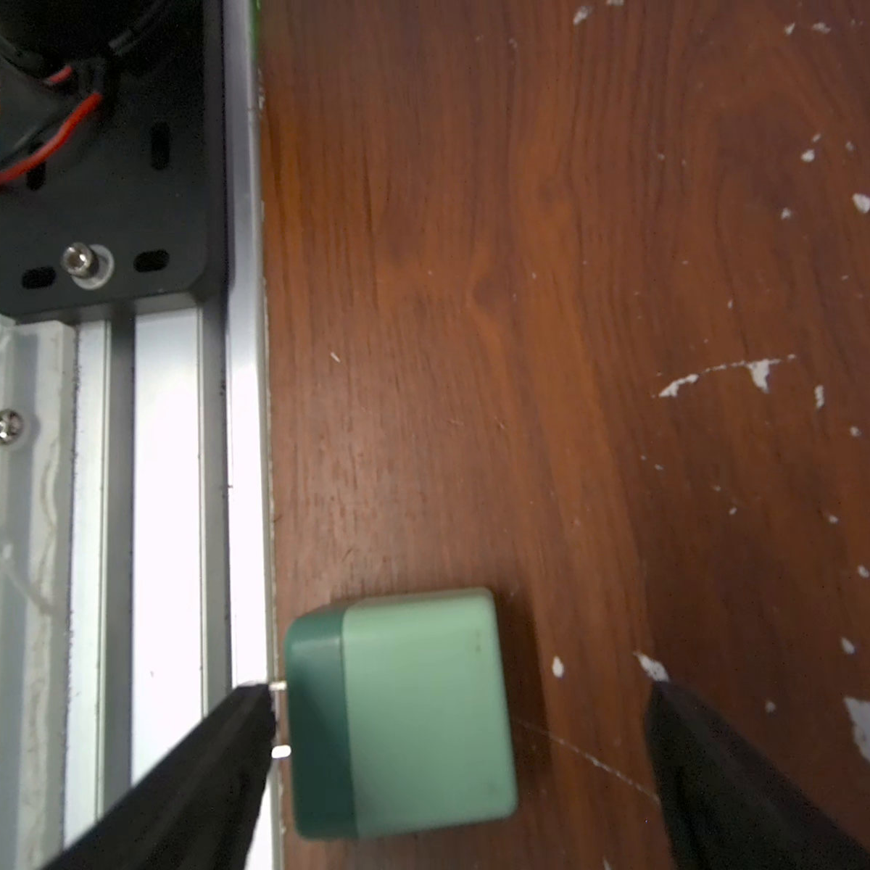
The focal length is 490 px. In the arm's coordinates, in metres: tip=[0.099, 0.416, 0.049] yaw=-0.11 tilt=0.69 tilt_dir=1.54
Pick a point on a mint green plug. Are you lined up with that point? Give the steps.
Mint green plug: at (416, 715)
Going straight down, the gripper lands at: (458, 714)
Offset right in the picture: about -0.009 m
Offset up in the picture: about -0.001 m
Picture right, in the arm's axes = (cos(yaw), sin(yaw)) = (cos(-0.11), sin(-0.11)) = (0.994, -0.110)
Picture up, in the arm's axes = (-sin(yaw), cos(yaw)) = (0.110, 0.994)
Move = offset right * picture right + offset up * picture up = -0.009 * (0.994, -0.110) + (-0.001) * (0.110, 0.994) = (-0.009, 0.000) m
New position = tip + move = (0.099, 0.416) + (-0.009, 0.000) = (0.090, 0.416) m
Distance to move = sqrt((-0.009)^2 + 0.000^2) = 0.009 m
Lined up (within 0.02 m)? 0.009 < 0.02, so yes
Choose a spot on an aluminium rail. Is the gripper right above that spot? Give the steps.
Aluminium rail: at (167, 451)
Going straight down, the gripper lands at: (458, 714)
Offset right in the picture: about -0.086 m
Offset up in the picture: about 0.056 m
Picture right, in the arm's axes = (cos(yaw), sin(yaw)) = (cos(-0.11), sin(-0.11)) = (0.994, -0.110)
Picture up, in the arm's axes = (-sin(yaw), cos(yaw)) = (0.110, 0.994)
Move = offset right * picture right + offset up * picture up = -0.086 * (0.994, -0.110) + 0.056 * (0.110, 0.994) = (-0.079, 0.065) m
New position = tip + move = (0.099, 0.416) + (-0.079, 0.065) = (0.020, 0.481) m
Distance to move = sqrt((-0.079)^2 + 0.065^2) = 0.102 m
Lined up (within 0.02 m)? 0.102 >= 0.02, so no
